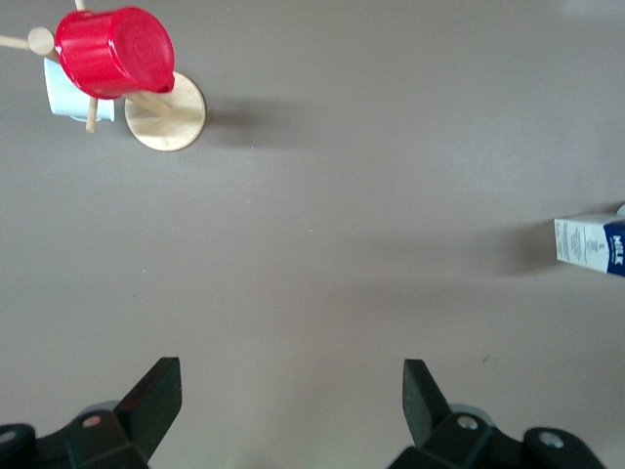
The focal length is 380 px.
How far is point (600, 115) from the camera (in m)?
0.619
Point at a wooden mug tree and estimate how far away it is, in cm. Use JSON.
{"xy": [167, 117], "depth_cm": 59.7}
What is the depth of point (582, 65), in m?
0.609
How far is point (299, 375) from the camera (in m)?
0.669
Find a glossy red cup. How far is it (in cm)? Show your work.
Position in the image: (112, 51)
Edge pixels: (59, 57), (173, 48)
Size in the image = √((173 − 59)² + (57 − 48)²) = 114 px
True size ≈ 9.4 cm
Distance = focal length × true size ÷ size in the image = 380 × 9.4 ÷ 114 = 31.3 cm
